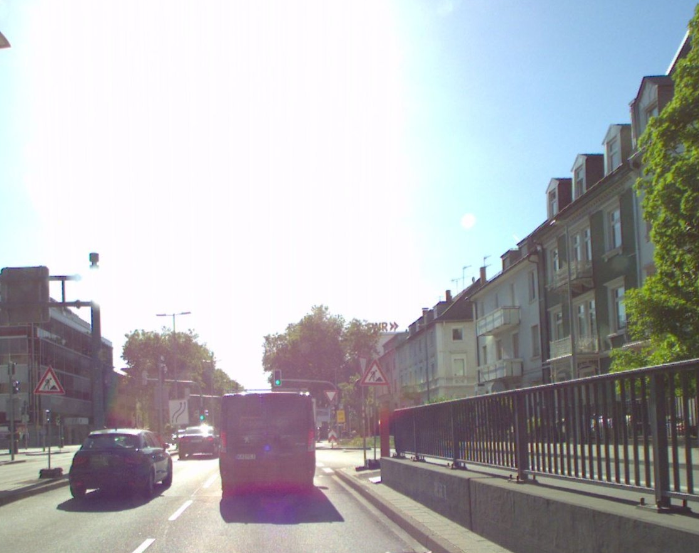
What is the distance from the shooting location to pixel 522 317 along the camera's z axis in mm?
42813

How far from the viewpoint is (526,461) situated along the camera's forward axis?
6.62 meters

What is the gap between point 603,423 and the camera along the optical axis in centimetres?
519

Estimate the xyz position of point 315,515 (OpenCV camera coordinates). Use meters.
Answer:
(-0.54, 3.75, 9.33)

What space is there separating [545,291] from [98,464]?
33037 millimetres

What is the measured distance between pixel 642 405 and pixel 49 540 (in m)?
6.86

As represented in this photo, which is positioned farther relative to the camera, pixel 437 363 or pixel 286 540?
pixel 437 363

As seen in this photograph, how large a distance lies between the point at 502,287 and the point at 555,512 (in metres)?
42.3

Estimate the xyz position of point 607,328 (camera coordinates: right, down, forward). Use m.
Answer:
(12.53, 2.80, 32.42)

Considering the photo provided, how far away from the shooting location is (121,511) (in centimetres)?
955

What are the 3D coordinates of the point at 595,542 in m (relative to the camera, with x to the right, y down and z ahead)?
(1.82, 1.94, 4.50)

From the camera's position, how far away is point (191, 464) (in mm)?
21253

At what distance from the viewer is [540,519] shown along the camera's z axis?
5.42 m

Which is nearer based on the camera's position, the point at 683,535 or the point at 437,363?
the point at 683,535

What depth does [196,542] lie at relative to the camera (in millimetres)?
6992

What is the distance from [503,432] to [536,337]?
3510 cm

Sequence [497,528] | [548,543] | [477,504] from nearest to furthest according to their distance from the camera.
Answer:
1. [548,543]
2. [497,528]
3. [477,504]

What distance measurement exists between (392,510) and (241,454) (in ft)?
12.7

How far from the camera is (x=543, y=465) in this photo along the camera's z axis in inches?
247

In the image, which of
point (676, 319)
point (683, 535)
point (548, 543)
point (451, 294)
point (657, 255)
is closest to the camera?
point (683, 535)

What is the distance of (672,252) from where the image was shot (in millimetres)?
15619

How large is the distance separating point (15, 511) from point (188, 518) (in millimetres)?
3285

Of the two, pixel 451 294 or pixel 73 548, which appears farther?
pixel 451 294
